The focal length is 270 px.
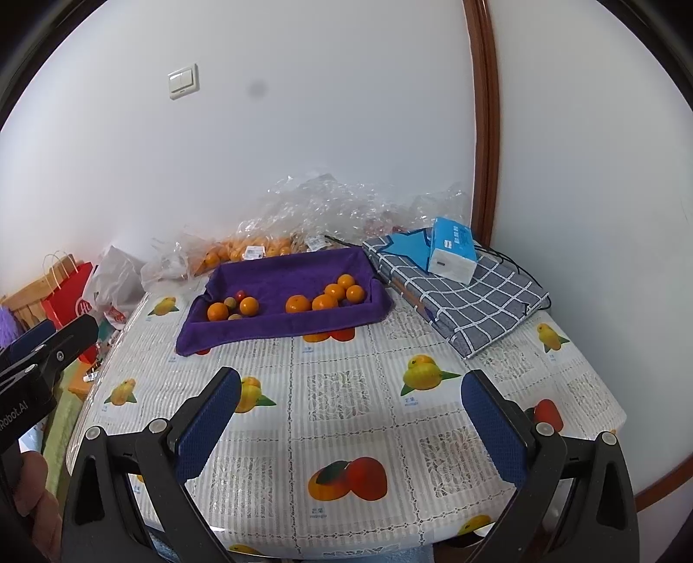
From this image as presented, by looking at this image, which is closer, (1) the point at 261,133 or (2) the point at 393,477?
(2) the point at 393,477

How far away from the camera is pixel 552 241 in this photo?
1.625 feet

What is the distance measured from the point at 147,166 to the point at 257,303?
566 millimetres

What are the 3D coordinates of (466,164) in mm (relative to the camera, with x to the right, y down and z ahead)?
(335, -381, 657)

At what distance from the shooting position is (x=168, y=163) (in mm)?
541

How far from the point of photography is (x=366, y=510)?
0.668ft

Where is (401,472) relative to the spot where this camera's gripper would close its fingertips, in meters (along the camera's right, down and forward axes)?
(0.053, 0.152, 0.106)

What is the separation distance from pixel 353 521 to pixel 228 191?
0.74 m

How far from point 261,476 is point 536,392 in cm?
36.4

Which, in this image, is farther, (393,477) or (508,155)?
(508,155)

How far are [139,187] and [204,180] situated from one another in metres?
0.23

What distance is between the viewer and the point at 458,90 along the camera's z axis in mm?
529

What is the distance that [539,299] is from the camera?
1.296 feet

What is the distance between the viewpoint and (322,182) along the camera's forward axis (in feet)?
2.11

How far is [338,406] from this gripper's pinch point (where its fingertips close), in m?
0.21

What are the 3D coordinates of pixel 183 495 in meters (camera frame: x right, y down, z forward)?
(-0.041, 0.048, 0.041)

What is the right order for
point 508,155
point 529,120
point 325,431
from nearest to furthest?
1. point 325,431
2. point 529,120
3. point 508,155

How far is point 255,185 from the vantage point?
0.63 m

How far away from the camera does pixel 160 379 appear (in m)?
0.34

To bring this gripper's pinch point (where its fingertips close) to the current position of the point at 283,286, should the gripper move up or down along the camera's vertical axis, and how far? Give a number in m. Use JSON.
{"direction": "up", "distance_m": 0.054}

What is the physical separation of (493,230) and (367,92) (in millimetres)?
533

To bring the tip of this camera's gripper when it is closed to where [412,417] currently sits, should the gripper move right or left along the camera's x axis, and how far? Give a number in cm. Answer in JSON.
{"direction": "right", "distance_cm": 7.2}

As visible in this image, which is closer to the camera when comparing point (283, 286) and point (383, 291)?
point (383, 291)

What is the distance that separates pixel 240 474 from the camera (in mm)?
234

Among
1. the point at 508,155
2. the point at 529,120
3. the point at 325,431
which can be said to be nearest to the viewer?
the point at 325,431

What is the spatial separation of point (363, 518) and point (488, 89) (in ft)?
2.98

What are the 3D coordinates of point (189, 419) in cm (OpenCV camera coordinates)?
(-5.4, 4.1, 7.0)
